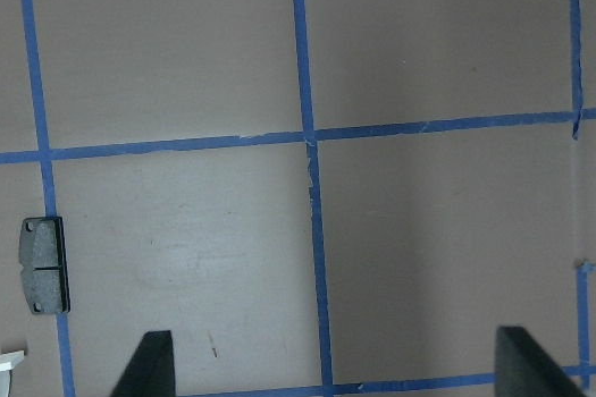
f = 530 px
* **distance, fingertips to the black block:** 393 mm
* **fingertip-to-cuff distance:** not in frame
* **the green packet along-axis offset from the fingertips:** green packet not found
